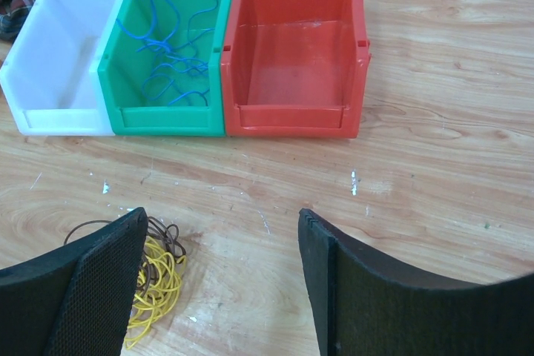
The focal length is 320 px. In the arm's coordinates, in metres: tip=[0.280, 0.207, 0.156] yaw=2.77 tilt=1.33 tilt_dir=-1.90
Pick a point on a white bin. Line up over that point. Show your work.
White bin: at (47, 74)
Going straight down, the gripper lands at: (261, 270)
Error right in the image ≈ -0.245 m
Error up in the image ≈ 0.230 m
Image right, in the arm's axes = (cos(yaw), sin(yaw)) = (cos(2.77), sin(2.77)) = (-0.932, 0.363)
Image up, in the arm's axes = (-sin(yaw), cos(yaw)) = (-0.363, -0.932)
Move = error right × image right + error up × image up = -0.245 × (-0.932, 0.363) + 0.230 × (-0.363, -0.932) = (0.145, -0.303) m
Target = tip + move = (0.280, 0.207) + (0.145, -0.303) = (0.425, -0.096) m
Distance to move = √(0.145² + (-0.303)²) = 0.336 m
Lined up before moving (within 0.02 m)? 0.336 ≥ 0.02, so no
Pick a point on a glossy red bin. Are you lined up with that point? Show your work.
Glossy red bin: at (297, 44)
Going straight down, the gripper lands at: (261, 270)
Error right in the image ≈ 0.051 m
Error up in the image ≈ 0.249 m
Image right, in the arm's axes = (cos(yaw), sin(yaw)) = (cos(2.77), sin(2.77)) = (-0.932, 0.363)
Image up, in the arm's axes = (-sin(yaw), cos(yaw)) = (-0.363, -0.932)
Move = error right × image right + error up × image up = 0.051 × (-0.932, 0.363) + 0.249 × (-0.363, -0.932) = (-0.138, -0.214) m
Target = tip + move = (0.280, 0.207) + (-0.138, -0.214) = (0.142, -0.007) m
Distance to move = √((-0.138)² + (-0.214)²) = 0.255 m
Lined up (within 0.02 m)? 0.255 ≥ 0.02, so no
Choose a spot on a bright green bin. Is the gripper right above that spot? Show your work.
Bright green bin: at (141, 116)
Going straight down, the gripper lands at: (261, 270)
Error right in the image ≈ -0.110 m
Error up in the image ≈ 0.145 m
Image right, in the arm's axes = (cos(yaw), sin(yaw)) = (cos(2.77), sin(2.77)) = (-0.932, 0.363)
Image up, in the arm's axes = (-sin(yaw), cos(yaw)) = (-0.363, -0.932)
Move = error right × image right + error up × image up = -0.110 × (-0.932, 0.363) + 0.145 × (-0.363, -0.932) = (0.050, -0.175) m
Target = tip + move = (0.280, 0.207) + (0.050, -0.175) = (0.330, 0.032) m
Distance to move = √(0.050² + (-0.175)²) = 0.182 m
Lined up (within 0.02 m)? 0.182 ≥ 0.02, so no
